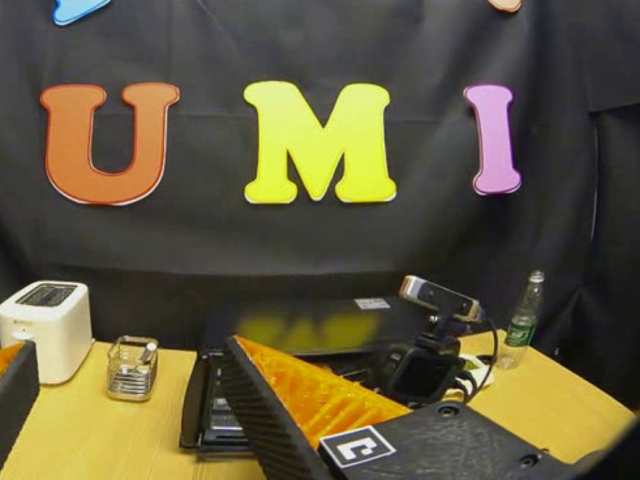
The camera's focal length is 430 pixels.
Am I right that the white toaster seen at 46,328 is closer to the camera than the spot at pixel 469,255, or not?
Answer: Yes
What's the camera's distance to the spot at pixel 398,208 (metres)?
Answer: 0.919
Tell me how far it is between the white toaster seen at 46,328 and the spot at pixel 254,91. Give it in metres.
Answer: 0.661
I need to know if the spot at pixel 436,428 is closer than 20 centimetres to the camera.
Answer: Yes
